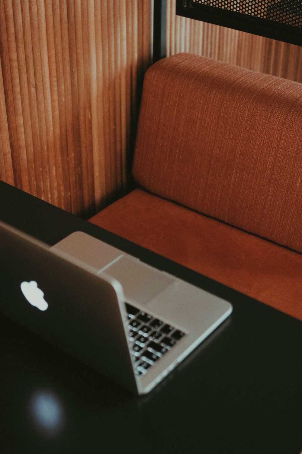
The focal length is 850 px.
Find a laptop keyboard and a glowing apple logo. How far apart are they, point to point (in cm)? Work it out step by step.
Laptop keyboard: at (149, 338), depth ≈ 144.1 cm
Glowing apple logo: at (34, 294), depth ≈ 135.0 cm
Gap across the image ≈ 20.0 cm
Depth gap = 144.1 - 135.0 = 9.1 cm
Straight-line distance = sqrt(gap across the image^2 + depth gap^2) = sqrt(20.0^2 + 9.1^2) = 22.0 cm
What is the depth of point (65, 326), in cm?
134.3
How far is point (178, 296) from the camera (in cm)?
152.9
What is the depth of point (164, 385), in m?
1.363
